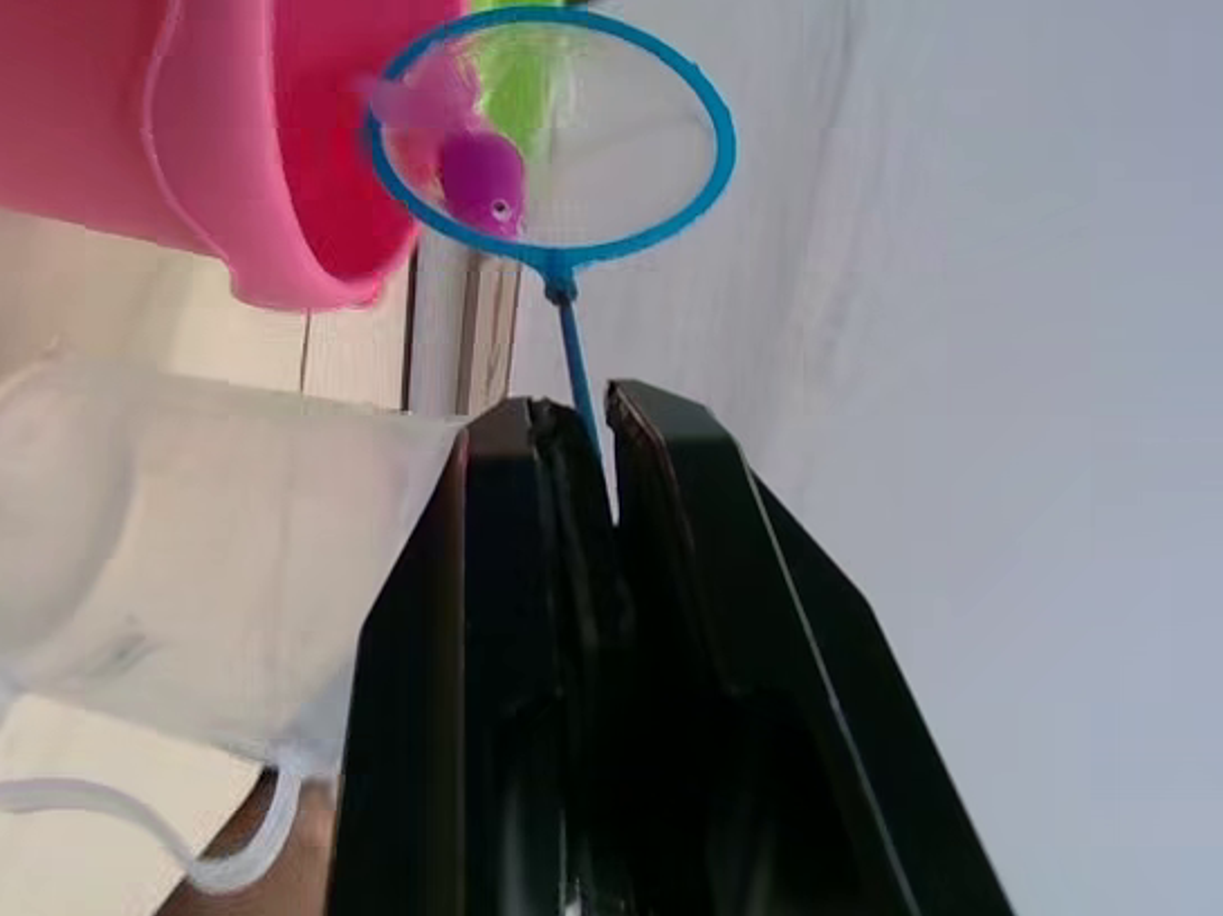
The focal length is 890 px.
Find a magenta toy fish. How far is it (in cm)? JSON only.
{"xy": [479, 176], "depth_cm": 17.0}
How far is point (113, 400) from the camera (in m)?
0.23
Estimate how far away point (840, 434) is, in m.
0.63
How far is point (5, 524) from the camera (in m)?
0.22
